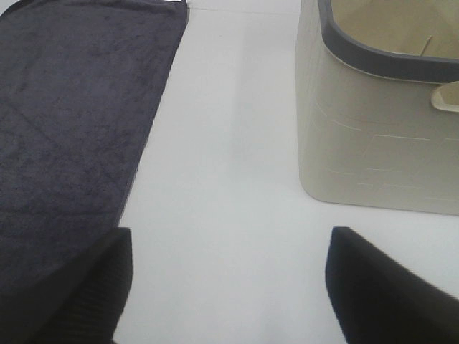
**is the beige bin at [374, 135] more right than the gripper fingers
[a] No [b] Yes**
b

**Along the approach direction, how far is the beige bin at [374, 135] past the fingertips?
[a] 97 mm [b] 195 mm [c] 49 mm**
b

